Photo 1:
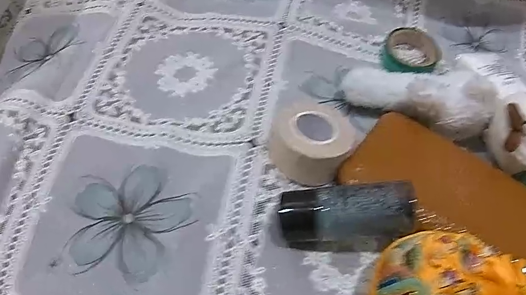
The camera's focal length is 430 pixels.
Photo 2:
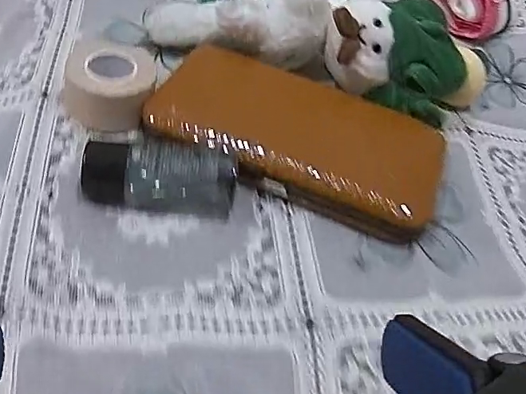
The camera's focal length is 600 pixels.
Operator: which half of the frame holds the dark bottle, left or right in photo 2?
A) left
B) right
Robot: A)
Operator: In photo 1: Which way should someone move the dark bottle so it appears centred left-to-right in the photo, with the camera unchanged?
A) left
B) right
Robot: A)
